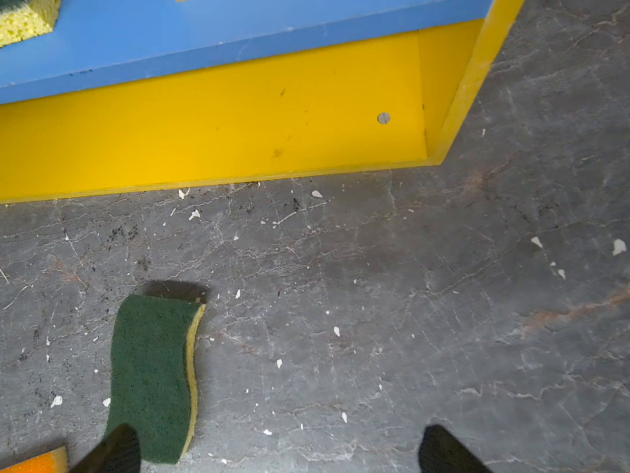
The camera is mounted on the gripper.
With respect to the camera, is the dark-green sponge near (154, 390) moved farther or closer when it's brought to the blue board near (127, 34)?
closer

Quick one: the dark-green sponge wider than 10 cm? Return a boolean.
false

is the blue board near (127, 34) down or up from the dark-green sponge in the photo? one word answer
up

camera fixed. does the dark-green sponge move left or right to get centred horizontally?
right

With the gripper camera fixed, should the blue board near (127, 34) be shifted right or left to centre it horizontally?
right

